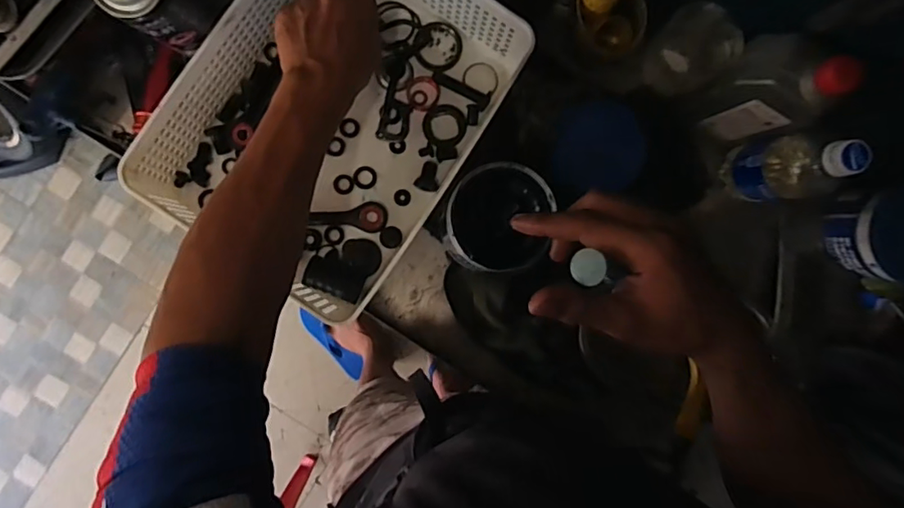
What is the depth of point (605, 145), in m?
0.58
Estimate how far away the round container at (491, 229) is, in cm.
54.4
